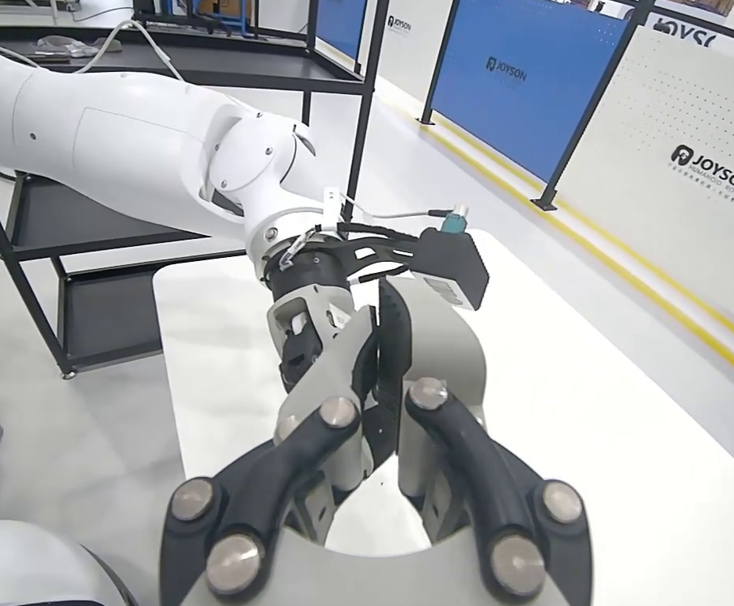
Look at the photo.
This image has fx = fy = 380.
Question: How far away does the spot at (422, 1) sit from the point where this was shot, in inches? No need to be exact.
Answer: 85

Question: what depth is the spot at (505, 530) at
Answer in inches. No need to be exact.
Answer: 2

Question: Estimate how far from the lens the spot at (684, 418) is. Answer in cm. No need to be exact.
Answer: 47

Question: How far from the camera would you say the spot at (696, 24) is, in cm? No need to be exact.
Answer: 125

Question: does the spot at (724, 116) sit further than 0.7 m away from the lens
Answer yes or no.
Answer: yes

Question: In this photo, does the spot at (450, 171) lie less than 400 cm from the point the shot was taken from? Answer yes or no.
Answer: yes

